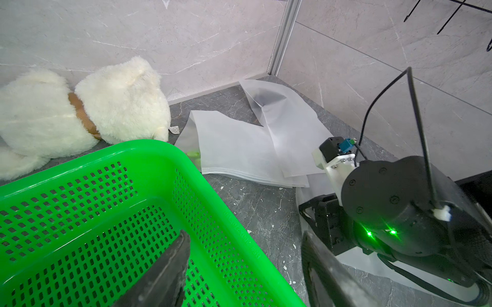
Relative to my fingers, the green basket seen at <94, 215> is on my left.
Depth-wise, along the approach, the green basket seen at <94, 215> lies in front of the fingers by 11 centimetres.
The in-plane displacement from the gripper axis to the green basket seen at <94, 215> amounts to 21 centimetres to the left and 10 centimetres down.
